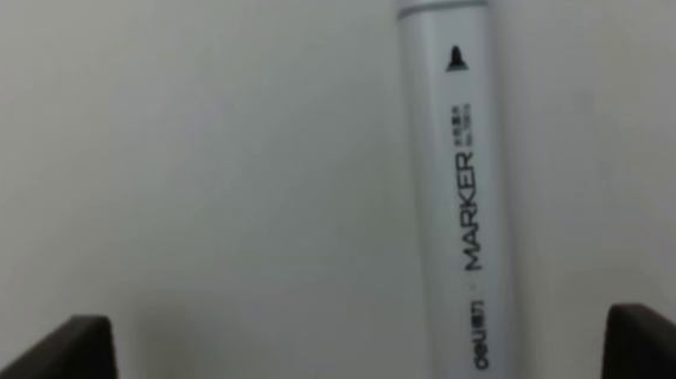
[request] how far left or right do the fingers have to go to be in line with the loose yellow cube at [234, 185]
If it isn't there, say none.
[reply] none
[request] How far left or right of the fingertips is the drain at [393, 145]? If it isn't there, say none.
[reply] none
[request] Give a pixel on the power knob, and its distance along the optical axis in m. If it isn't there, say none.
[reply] none
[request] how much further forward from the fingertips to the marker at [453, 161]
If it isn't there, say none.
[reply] About 0.022 metres.
